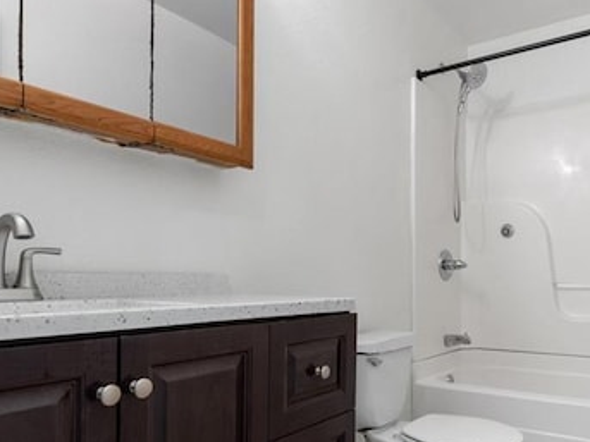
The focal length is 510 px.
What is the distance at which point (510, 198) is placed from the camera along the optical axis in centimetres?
297

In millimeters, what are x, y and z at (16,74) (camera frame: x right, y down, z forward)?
(-571, -296, 1191)

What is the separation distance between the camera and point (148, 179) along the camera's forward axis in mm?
1461

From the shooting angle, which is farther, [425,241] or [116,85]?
[425,241]

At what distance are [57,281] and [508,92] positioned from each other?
274 centimetres

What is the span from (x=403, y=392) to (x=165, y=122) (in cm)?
125

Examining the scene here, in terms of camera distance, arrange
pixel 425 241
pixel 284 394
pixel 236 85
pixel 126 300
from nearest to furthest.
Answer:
pixel 284 394 < pixel 126 300 < pixel 236 85 < pixel 425 241

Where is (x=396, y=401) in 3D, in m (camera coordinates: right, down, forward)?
(0.39, 0.68, 1.83)

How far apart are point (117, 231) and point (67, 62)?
1.31 feet

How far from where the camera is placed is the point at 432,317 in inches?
104

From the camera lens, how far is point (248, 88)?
1.65 m

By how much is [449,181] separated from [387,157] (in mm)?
674

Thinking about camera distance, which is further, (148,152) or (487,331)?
(487,331)

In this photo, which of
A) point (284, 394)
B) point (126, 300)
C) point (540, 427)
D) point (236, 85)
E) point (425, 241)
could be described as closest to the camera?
point (284, 394)

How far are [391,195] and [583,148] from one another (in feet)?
4.11

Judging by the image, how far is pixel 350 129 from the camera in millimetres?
2185

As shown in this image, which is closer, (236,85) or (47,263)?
(47,263)

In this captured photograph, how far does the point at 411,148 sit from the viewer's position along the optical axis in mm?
2556

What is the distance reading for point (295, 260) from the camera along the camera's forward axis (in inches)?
73.2

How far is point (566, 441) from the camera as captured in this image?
1.92m

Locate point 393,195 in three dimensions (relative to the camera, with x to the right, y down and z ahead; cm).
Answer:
(47, -12, 241)

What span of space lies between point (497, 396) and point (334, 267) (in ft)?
3.16

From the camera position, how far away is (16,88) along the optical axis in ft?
3.77
